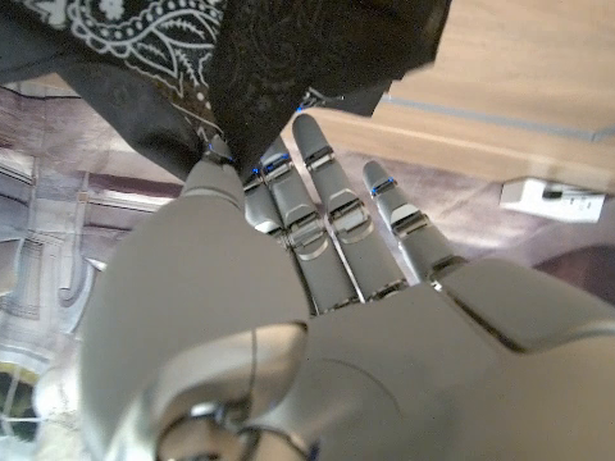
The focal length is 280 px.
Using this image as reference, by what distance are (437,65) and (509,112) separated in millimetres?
124

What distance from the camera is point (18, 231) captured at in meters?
0.738

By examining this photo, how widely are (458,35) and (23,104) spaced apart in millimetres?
1013

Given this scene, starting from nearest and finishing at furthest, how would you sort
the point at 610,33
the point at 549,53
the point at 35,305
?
the point at 610,33, the point at 549,53, the point at 35,305

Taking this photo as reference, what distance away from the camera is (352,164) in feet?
2.108

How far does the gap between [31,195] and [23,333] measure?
1.110 ft

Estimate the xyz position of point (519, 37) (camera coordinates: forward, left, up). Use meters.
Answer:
(0.235, -0.166, 0.139)

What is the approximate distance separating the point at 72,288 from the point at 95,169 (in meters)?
0.284

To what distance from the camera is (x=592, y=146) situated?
0.384 metres

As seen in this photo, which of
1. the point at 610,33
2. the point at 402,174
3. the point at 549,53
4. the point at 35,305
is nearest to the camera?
the point at 610,33

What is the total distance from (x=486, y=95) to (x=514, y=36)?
9.6cm

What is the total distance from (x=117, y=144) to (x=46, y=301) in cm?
41.8

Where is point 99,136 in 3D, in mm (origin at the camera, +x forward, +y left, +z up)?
(688, 517, 214)

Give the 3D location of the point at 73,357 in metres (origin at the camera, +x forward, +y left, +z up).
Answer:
(0.672, 0.579, -0.290)

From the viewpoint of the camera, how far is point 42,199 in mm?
719

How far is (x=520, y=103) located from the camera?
32.3 cm

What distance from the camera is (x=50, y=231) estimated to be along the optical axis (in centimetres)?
70.0

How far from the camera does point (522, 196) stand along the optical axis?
22.17 inches

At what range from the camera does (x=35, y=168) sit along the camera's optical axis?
73.4 cm

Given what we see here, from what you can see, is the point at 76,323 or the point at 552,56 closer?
the point at 552,56

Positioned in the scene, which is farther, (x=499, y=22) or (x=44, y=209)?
(x=44, y=209)

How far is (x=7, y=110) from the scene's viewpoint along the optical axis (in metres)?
0.707
